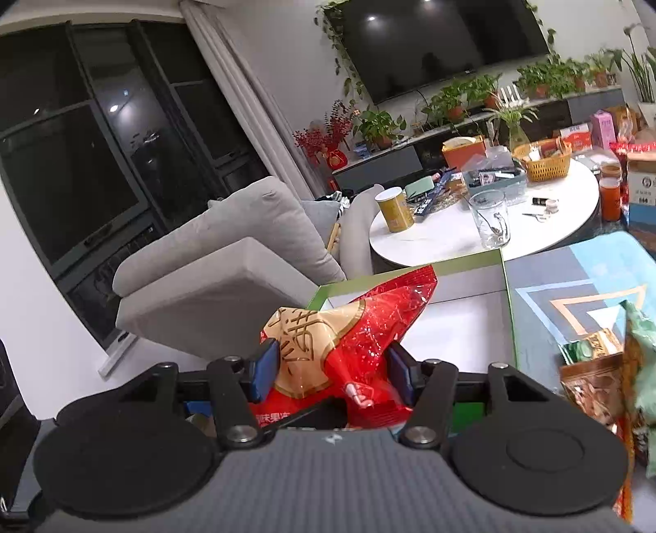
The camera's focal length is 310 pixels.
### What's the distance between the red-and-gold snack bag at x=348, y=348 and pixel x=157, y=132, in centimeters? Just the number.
191.1

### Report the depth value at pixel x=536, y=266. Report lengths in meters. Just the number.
0.365

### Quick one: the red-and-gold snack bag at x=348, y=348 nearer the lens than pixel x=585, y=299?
Yep

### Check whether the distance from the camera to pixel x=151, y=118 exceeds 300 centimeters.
Nope

